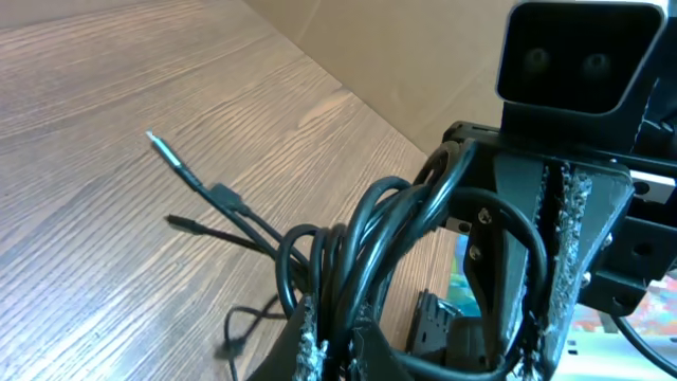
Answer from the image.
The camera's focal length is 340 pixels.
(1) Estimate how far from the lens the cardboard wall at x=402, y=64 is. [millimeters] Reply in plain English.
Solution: In this image, the depth of the cardboard wall at x=402, y=64 is roughly 801 mm.
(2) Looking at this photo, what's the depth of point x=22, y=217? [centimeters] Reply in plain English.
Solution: The z-distance from the camera to point x=22, y=217 is 36.7 cm.
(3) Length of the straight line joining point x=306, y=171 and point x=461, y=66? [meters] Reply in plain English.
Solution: The direct distance between point x=306, y=171 and point x=461, y=66 works out to 0.427 m.
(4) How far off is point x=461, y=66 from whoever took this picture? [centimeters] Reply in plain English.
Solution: The range from the camera to point x=461, y=66 is 75.7 cm.
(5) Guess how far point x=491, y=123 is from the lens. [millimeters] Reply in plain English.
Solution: Point x=491, y=123 lies at roughly 802 mm from the camera.
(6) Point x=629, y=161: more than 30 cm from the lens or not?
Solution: No.
